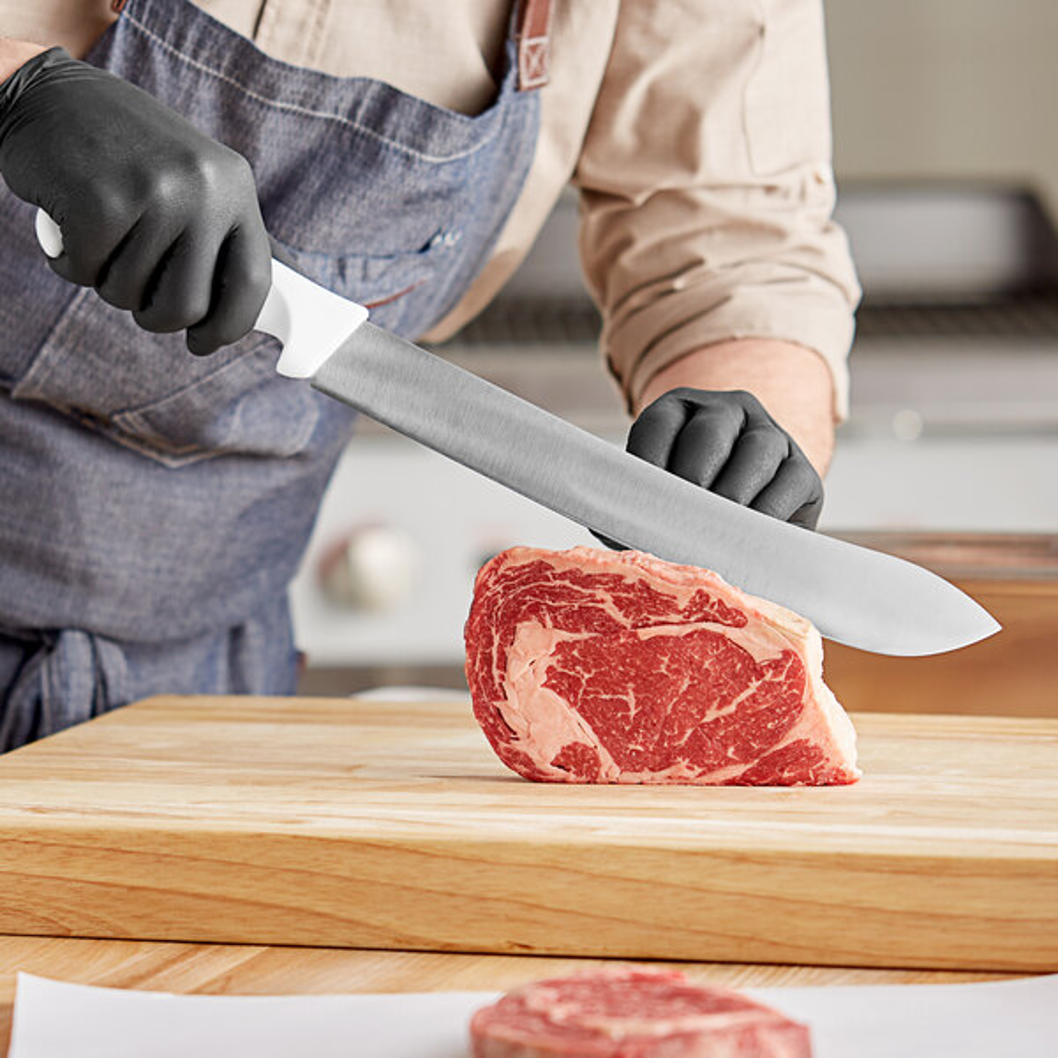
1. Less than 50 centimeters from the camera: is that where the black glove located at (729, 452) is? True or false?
False
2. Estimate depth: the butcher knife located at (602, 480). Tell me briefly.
Depth: 93.6 centimeters.
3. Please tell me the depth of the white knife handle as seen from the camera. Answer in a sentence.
It's about 91.9 centimeters away.
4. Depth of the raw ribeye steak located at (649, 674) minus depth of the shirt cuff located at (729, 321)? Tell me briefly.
Around -22.5 centimeters, I think.
